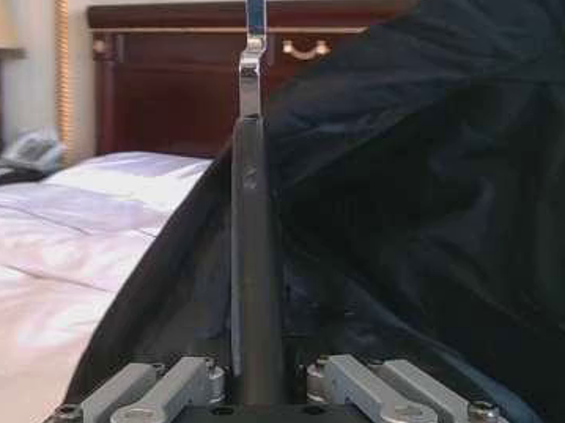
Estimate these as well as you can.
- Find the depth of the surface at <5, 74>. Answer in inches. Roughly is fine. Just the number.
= 102
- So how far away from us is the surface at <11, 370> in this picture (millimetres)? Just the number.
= 764
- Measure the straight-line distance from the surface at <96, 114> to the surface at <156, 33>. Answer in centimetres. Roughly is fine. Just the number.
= 40
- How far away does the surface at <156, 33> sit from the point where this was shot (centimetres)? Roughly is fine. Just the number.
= 214
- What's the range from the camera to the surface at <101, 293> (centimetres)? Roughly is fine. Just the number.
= 102
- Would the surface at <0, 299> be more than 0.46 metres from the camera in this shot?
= yep
